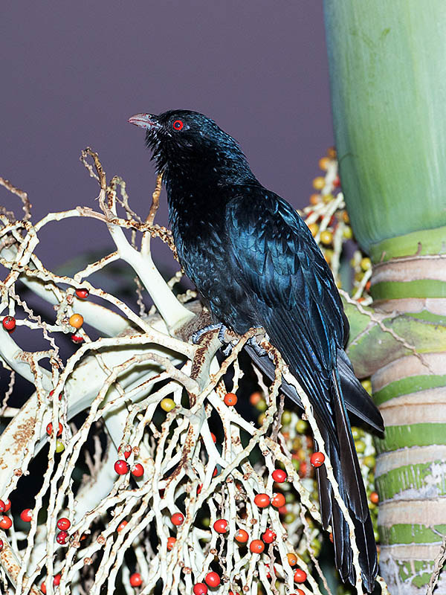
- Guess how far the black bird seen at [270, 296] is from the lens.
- Approximately 78.5 cm.
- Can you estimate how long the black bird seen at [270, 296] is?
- Approximately 39.0 cm.
